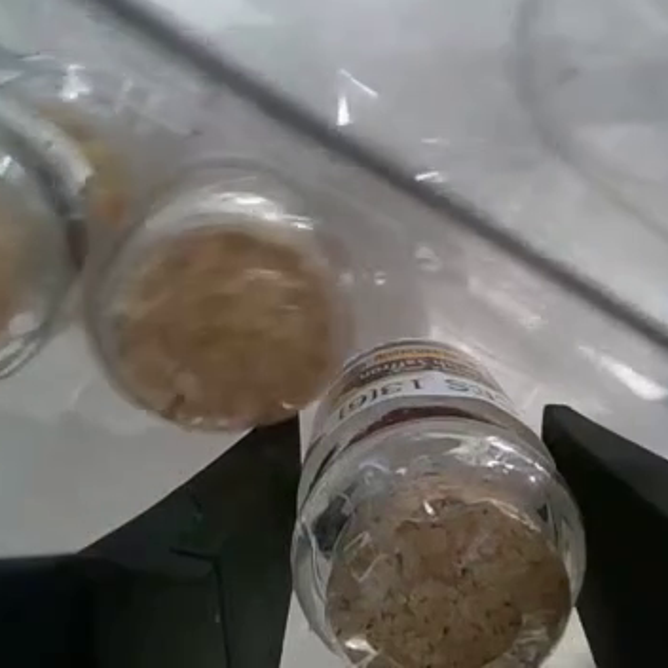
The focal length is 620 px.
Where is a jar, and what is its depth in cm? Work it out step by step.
Location: (437, 547)
Opposite edges: (299, 501), (574, 506)
Span in pixels = sqrt((574 - 299)^2 + (506 - 501)^2) = 275 px
True span ≈ 3.7 cm
Distance from the camera = focal length * true span / span in pixels = 620 * 3.7 / 275 = 8.3 cm
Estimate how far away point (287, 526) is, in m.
0.084
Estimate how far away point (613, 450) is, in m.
0.086
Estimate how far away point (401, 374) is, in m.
0.101
